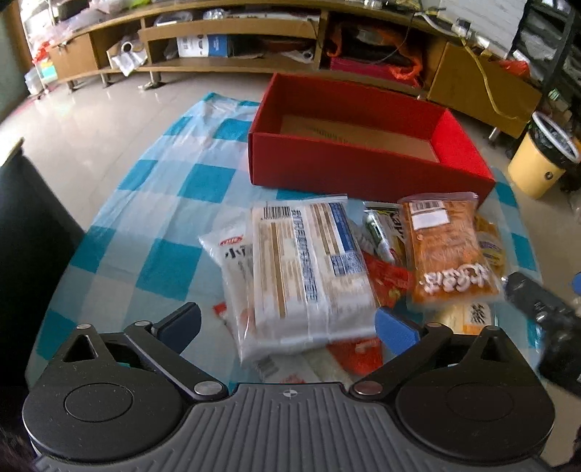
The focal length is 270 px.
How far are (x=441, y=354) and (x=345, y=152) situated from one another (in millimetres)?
213

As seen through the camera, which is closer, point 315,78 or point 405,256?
point 405,256

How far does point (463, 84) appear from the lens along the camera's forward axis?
0.657 meters

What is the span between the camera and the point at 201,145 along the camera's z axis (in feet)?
1.098

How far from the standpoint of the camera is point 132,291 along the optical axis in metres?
0.226

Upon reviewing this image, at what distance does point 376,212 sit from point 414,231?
0.043 meters

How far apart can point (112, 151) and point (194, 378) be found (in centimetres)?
95.4

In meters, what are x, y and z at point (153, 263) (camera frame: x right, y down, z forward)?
(-0.133, 0.017, 0.242)

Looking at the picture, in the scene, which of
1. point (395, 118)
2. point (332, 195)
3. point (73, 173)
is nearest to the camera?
point (332, 195)

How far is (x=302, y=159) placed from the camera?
263 mm

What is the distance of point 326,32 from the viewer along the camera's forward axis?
68.6 cm

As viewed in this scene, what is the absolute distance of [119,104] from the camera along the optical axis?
903 millimetres

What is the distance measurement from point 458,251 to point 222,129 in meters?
0.336

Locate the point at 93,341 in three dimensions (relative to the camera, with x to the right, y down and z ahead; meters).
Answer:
(-0.067, 0.032, 0.070)

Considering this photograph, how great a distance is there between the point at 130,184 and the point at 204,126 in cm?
14.0

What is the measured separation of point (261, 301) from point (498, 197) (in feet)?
1.302

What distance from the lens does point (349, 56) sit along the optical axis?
759mm

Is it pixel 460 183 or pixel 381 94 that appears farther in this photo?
pixel 381 94

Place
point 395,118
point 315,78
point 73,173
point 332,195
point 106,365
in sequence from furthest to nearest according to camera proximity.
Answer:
point 73,173, point 395,118, point 315,78, point 332,195, point 106,365

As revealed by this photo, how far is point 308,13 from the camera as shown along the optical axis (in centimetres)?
63.9

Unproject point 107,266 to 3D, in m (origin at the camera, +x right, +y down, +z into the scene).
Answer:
(-0.190, 0.022, 0.236)

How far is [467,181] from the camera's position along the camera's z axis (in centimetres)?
25.7

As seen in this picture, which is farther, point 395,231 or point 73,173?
point 73,173
